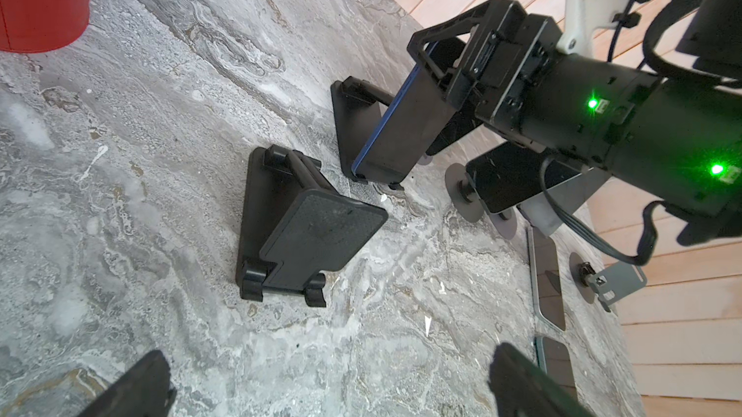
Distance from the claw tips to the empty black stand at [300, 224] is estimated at 0.120 metres.
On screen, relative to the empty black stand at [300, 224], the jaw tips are lower.
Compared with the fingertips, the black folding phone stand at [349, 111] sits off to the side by 0.028 metres to the right.
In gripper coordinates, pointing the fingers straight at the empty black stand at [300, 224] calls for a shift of 0.017 metres to the left and 0.032 metres down.
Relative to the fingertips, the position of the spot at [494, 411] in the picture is lower.
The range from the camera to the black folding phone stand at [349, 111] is 0.388 metres.
